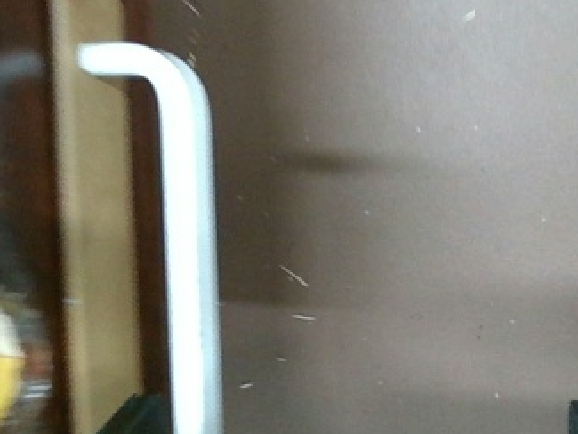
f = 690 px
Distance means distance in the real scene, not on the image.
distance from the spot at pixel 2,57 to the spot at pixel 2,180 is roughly 0.030 meters
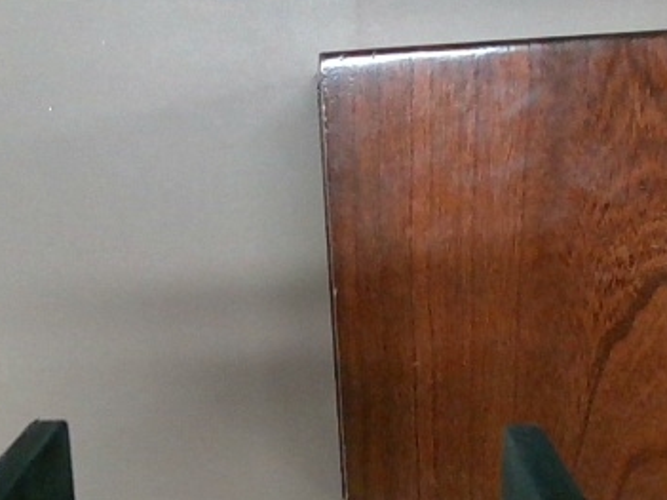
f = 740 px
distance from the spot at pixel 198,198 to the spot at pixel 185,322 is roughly 0.097 meters
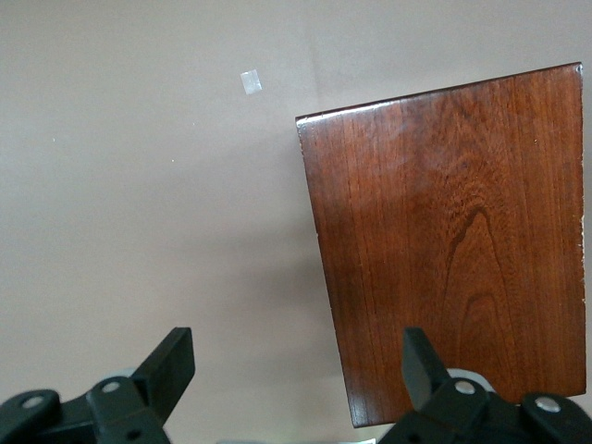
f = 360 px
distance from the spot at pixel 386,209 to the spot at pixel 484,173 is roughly 0.097 meters
